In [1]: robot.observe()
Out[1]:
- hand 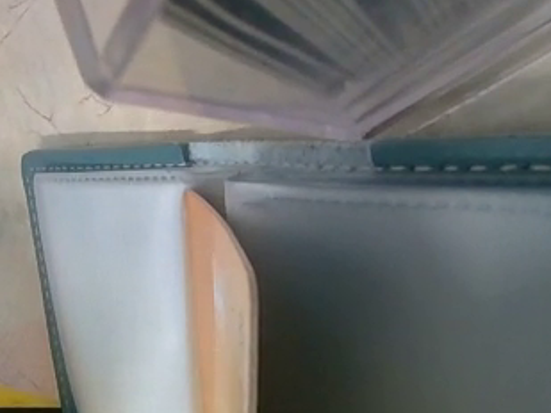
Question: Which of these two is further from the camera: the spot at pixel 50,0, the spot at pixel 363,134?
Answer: the spot at pixel 50,0

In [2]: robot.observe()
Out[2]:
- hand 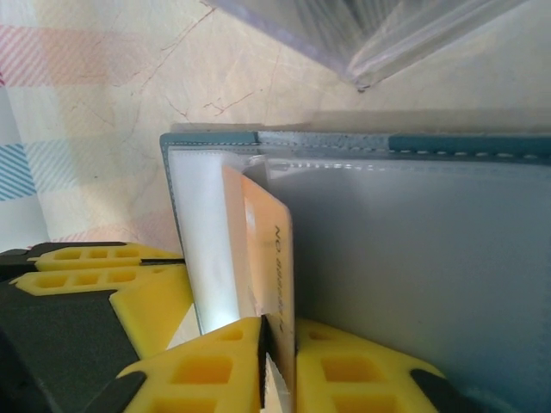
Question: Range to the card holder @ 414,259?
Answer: 0.071 m

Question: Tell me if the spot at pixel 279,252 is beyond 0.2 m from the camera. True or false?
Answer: false

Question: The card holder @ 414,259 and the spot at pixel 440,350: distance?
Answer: 0.021 m

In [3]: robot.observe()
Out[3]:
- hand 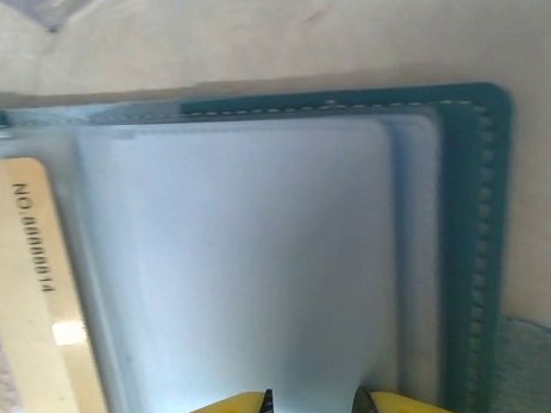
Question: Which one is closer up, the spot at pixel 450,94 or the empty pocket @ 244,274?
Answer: the spot at pixel 450,94

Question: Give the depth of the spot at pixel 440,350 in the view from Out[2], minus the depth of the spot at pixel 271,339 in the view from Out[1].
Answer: -0.032 m

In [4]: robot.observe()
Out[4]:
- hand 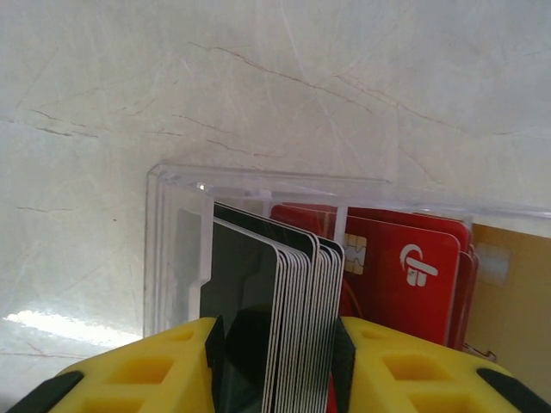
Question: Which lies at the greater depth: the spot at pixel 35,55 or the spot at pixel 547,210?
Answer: the spot at pixel 547,210

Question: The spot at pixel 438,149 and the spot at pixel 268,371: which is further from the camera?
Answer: the spot at pixel 438,149

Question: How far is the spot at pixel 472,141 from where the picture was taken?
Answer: 0.151 m

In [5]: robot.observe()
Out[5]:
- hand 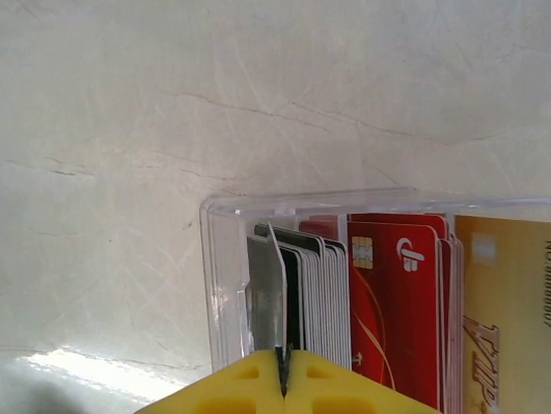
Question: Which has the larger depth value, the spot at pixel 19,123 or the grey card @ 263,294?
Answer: the spot at pixel 19,123

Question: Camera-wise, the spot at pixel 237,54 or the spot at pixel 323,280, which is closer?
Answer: the spot at pixel 323,280

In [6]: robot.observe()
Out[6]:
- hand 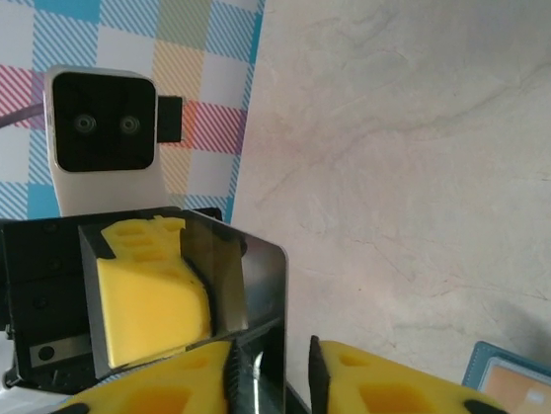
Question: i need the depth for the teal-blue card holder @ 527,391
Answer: 0.251 m

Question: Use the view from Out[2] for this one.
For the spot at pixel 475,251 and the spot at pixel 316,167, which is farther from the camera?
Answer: the spot at pixel 316,167

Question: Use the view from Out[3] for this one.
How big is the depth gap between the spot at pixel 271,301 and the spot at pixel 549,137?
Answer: 0.024 m

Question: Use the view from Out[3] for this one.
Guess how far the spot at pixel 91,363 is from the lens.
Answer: 0.110 m

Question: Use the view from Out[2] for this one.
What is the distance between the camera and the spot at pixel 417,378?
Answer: 0.060 m

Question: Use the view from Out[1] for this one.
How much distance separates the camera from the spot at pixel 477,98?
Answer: 0.078 m

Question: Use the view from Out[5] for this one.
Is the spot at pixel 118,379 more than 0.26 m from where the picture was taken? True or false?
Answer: false

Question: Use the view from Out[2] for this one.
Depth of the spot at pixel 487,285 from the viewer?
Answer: 0.062 m

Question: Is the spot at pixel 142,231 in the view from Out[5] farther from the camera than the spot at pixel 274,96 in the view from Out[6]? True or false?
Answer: false

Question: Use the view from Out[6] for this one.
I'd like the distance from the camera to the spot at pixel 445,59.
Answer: 0.340 m

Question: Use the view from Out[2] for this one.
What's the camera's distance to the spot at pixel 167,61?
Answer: 0.127 m

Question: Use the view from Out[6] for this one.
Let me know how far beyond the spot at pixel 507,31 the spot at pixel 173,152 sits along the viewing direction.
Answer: 0.416 m

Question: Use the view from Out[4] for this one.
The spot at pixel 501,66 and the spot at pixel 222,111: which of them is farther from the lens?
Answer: the spot at pixel 501,66

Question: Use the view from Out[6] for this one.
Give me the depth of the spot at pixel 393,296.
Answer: 0.378 m

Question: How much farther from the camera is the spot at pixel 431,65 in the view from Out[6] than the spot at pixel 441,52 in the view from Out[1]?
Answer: 0.273 m

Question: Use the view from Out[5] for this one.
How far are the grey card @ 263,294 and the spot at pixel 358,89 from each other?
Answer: 0.101 m

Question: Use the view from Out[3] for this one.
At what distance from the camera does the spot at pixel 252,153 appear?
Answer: 0.089 m

